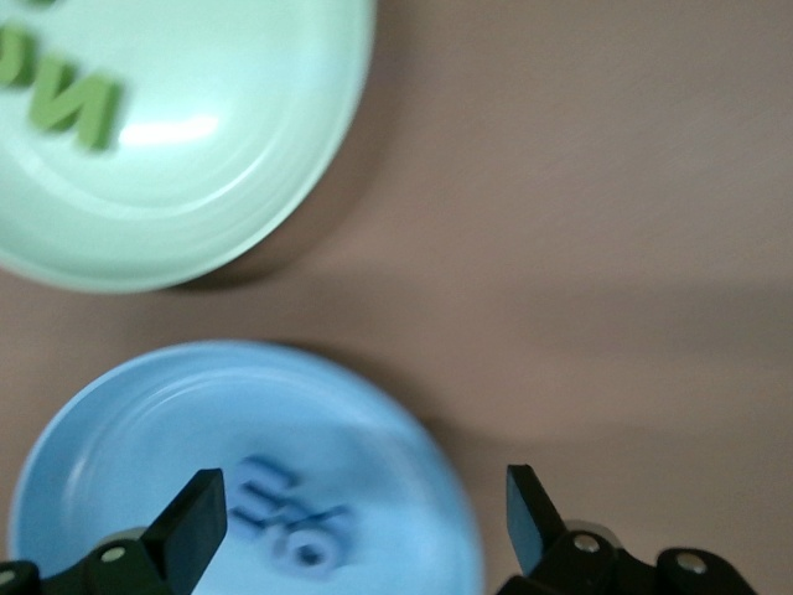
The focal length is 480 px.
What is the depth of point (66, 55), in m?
0.198
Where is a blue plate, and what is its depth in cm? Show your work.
Location: (356, 508)
Edge pixels: (25, 467), (449, 467)
Size in the image = 449 - 25 = 424 px
True size ≈ 17.6 cm
Depth = focal length · true size / size in the image = 480 · 17.6 / 424 = 19.9 cm
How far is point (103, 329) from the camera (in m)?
0.217
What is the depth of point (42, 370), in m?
0.222
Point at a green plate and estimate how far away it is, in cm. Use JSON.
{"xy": [200, 117], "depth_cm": 19.7}
